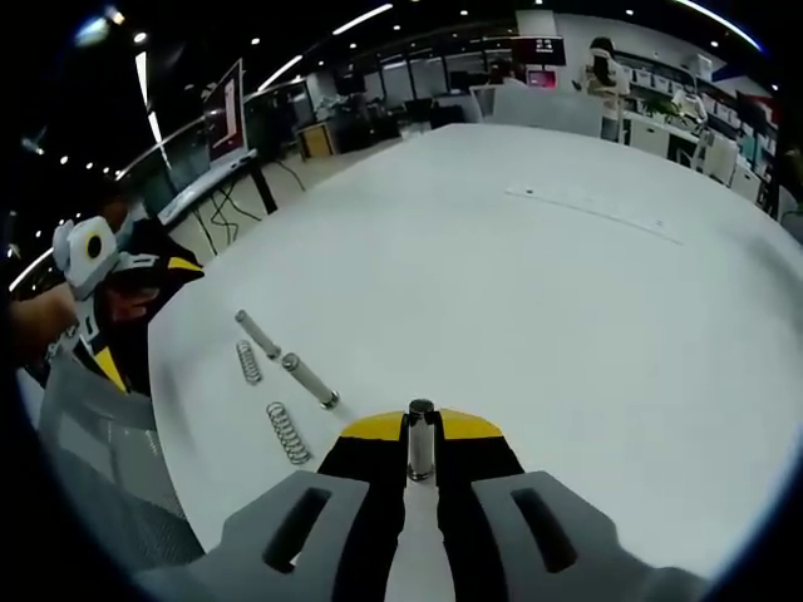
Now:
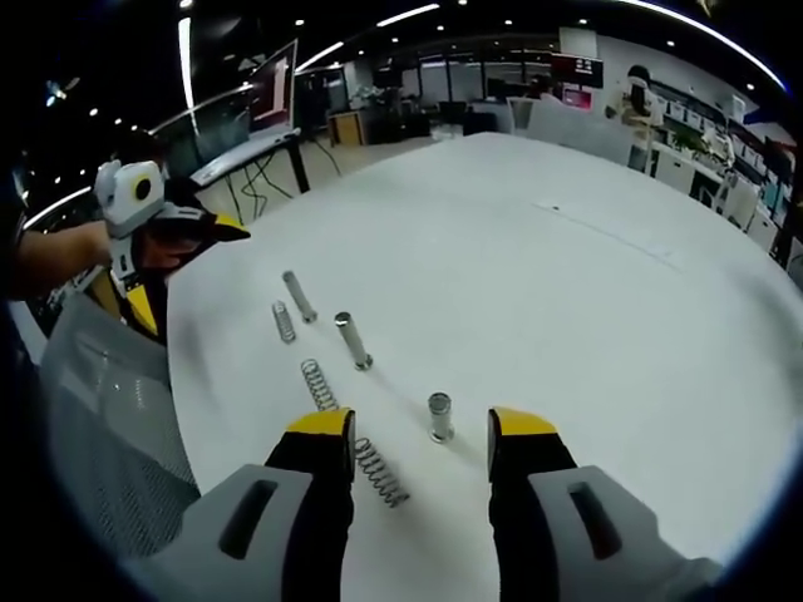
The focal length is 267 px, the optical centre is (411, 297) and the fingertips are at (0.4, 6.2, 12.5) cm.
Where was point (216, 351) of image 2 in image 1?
[192, 396]
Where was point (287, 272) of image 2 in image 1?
[241, 311]
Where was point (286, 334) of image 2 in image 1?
[251, 374]
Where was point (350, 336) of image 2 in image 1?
[307, 378]
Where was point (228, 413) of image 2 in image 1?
[210, 460]
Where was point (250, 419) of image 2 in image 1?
[228, 466]
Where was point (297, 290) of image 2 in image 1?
[254, 328]
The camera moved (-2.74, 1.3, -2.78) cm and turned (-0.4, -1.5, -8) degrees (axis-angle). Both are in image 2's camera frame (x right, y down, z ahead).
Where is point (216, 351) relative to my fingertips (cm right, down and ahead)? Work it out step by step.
Same point in image 1: (192, 396)
Lens distortion: too large to triangulate
Estimated depth ≈ 23.8 cm
Right of the camera ≈ -22.0 cm
Down from the camera ≈ 6.1 cm
From the fingertips = (right, down, depth) − fingertips = (-22.0, 6.1, 23.8) − (0.4, 6.2, 12.5) = (-22.4, -0.1, 11.3) cm
Would the fingertips close on that exact spot? no
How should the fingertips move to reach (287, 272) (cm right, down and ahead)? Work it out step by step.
Same point in image 1: (241, 311)
Lens distortion: too large to triangulate
Estimated depth ≈ 22.2 cm
Right of the camera ≈ -11.1 cm
Down from the camera ≈ -2.3 cm
From the fingertips = (right, down, depth) − fingertips = (-11.1, -2.3, 22.2) − (0.4, 6.2, 12.5) = (-11.5, -8.5, 9.7) cm
Would the fingertips close on that exact spot? no
